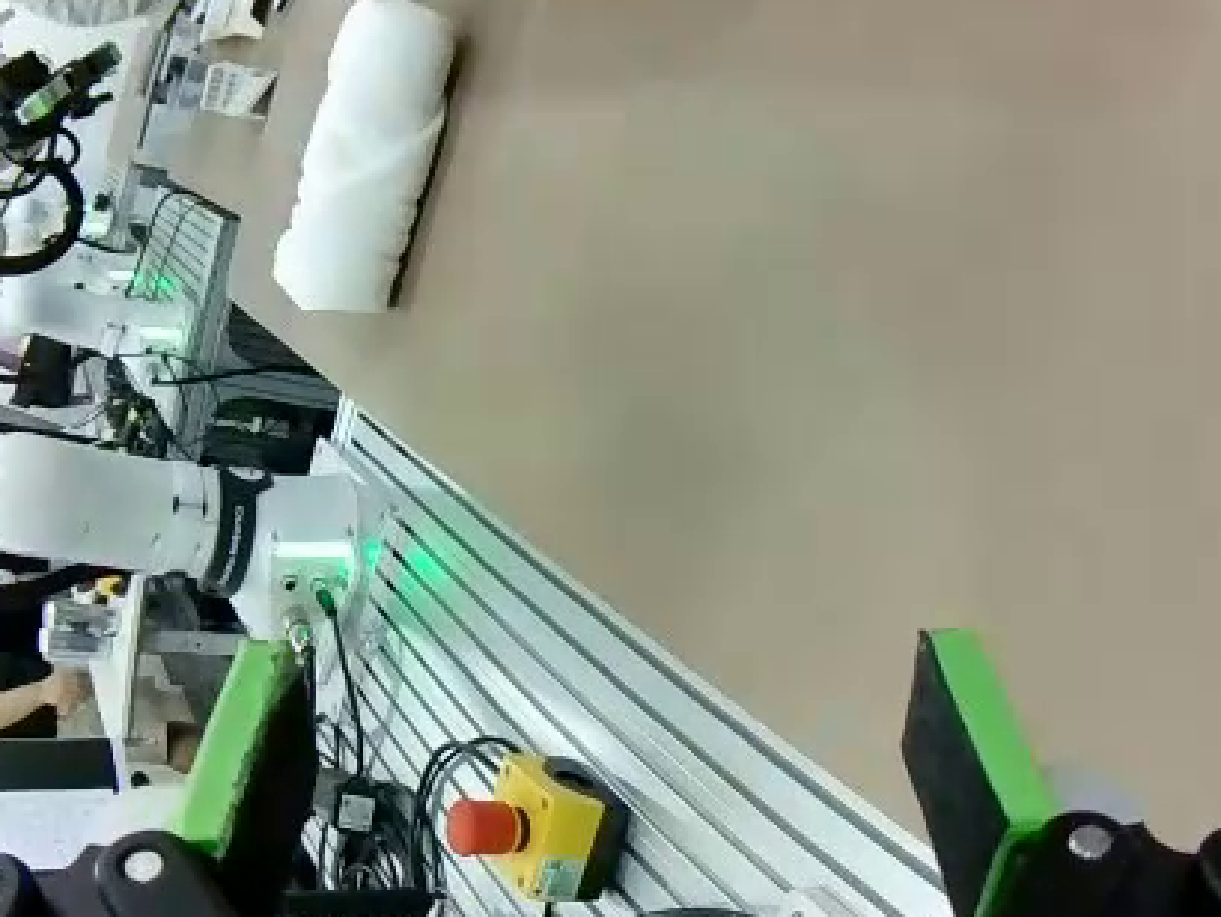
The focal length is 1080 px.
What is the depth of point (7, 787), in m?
1.122
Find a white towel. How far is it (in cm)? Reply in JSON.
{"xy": [364, 150], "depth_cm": 67.6}
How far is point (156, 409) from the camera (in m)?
2.020
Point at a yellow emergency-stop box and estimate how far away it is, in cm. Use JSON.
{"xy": [528, 817], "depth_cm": 64.6}
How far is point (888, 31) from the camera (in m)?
0.387
